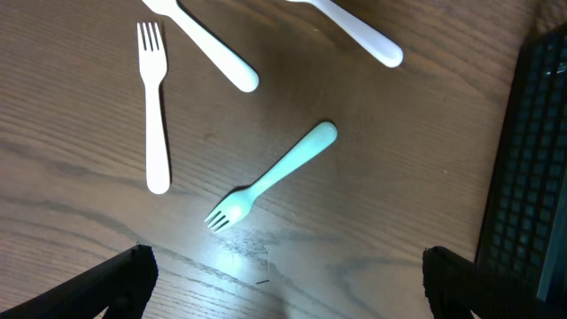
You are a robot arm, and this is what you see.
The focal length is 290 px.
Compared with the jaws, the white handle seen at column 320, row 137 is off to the right.
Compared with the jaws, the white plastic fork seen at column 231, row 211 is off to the left.
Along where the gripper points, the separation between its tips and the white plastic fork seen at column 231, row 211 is 15.7 centimeters.
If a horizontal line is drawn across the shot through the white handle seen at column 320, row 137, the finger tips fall below it.
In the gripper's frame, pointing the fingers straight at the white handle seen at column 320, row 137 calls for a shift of 3.4 centimeters right and 3.3 centimeters down.
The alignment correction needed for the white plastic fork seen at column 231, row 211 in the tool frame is 5.2 centimeters left and 9.5 centimeters down.
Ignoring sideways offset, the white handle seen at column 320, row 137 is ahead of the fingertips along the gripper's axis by 19.3 centimeters.
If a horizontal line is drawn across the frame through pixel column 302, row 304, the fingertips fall above it.
